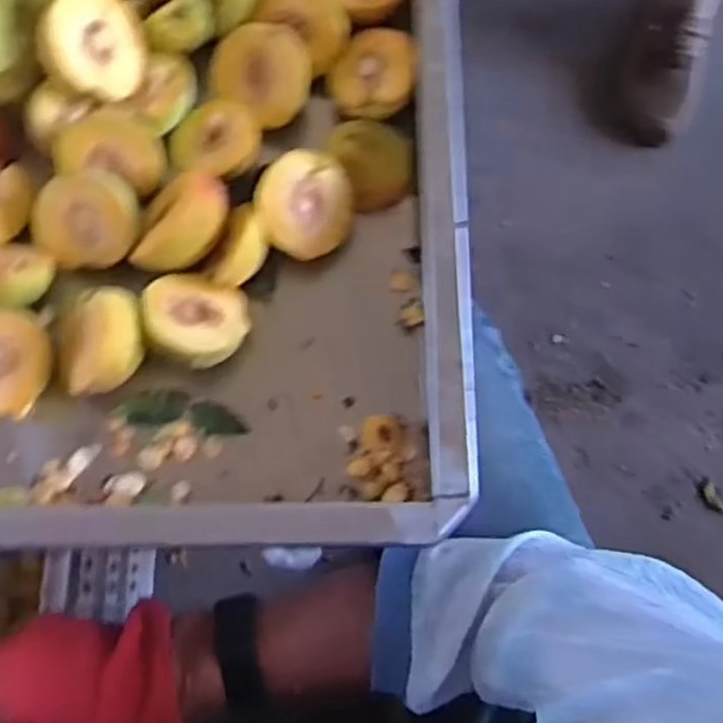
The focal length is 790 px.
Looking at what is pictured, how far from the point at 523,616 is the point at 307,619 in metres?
0.123

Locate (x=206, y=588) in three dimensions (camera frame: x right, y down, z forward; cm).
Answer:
(-15.9, 23.2, 81.8)

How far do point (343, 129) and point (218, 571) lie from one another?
506 millimetres

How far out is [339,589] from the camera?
0.459 m

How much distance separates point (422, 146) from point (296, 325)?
5.32 inches

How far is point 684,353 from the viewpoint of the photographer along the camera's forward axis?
2.837ft

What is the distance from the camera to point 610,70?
987 millimetres

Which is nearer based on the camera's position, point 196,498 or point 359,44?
point 196,498

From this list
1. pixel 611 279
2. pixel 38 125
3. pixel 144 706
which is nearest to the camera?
pixel 144 706

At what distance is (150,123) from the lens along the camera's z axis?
19.90 inches

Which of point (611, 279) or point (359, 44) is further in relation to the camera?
point (611, 279)

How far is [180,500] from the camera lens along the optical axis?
45.8 cm

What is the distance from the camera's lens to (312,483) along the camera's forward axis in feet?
1.538

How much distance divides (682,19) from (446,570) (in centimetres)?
75.3

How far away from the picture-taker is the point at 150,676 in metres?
0.438

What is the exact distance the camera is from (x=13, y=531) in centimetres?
42.1

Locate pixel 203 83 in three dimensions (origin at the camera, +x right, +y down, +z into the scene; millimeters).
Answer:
(-106, -187, 526)

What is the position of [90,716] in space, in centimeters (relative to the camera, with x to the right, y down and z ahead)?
(-14.3, 18.7, 42.2)

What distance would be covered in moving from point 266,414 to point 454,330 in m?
0.125

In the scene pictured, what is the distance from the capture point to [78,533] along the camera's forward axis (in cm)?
42.5

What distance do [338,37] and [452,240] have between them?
0.563 ft

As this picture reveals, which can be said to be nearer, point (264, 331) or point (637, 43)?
point (264, 331)

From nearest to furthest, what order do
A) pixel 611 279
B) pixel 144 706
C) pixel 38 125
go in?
pixel 144 706
pixel 38 125
pixel 611 279
